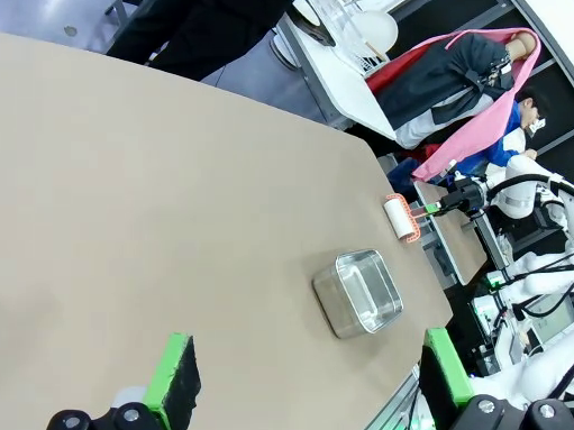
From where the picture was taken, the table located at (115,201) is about 15.8 inches away.
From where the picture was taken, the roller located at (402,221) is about 40.2 inches away.
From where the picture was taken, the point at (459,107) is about 72.8 inches away.
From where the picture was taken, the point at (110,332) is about 12.8 inches away.
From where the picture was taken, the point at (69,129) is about 15.5 inches away.
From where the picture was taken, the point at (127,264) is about 14.8 inches away.
